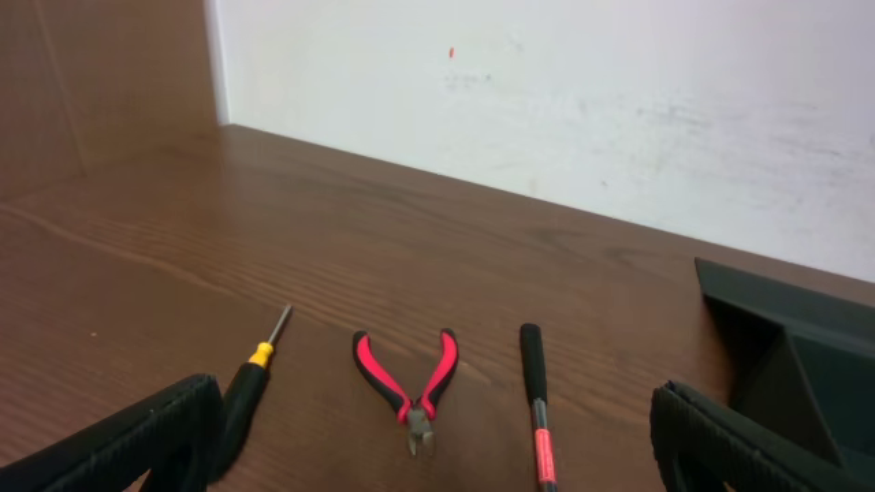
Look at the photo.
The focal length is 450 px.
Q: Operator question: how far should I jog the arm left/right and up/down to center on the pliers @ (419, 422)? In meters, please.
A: 0.013 m left / 0.150 m down.
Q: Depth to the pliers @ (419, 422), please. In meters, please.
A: About 0.279 m.
